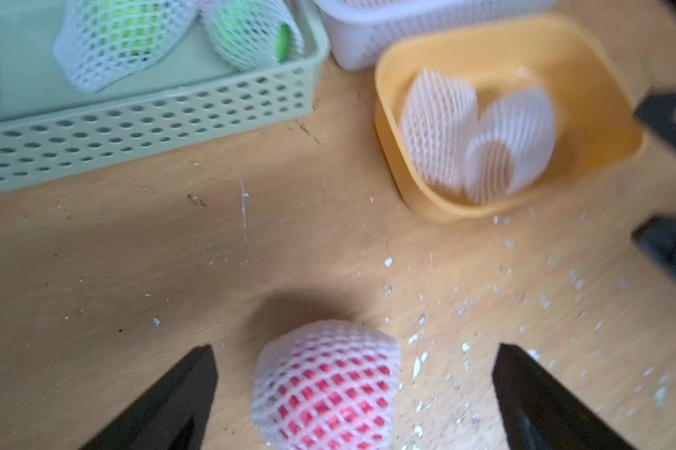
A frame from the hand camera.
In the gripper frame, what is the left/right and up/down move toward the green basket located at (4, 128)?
21.6 cm left / 3.2 cm up
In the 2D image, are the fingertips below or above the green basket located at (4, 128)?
Below
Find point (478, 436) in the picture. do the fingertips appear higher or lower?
Higher
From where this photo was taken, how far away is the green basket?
Roughly 19.3 cm
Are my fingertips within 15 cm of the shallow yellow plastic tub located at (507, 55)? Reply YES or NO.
NO
